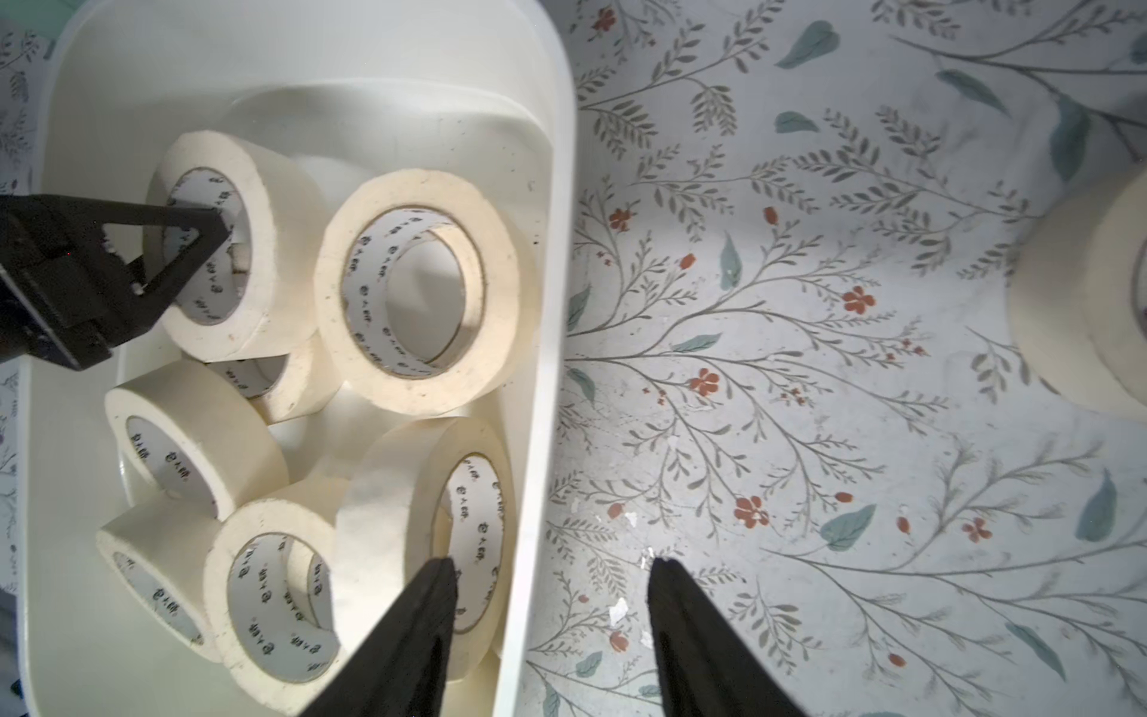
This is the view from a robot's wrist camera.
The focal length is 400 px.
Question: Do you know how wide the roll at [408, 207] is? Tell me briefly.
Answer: Something like 11.8 centimetres.

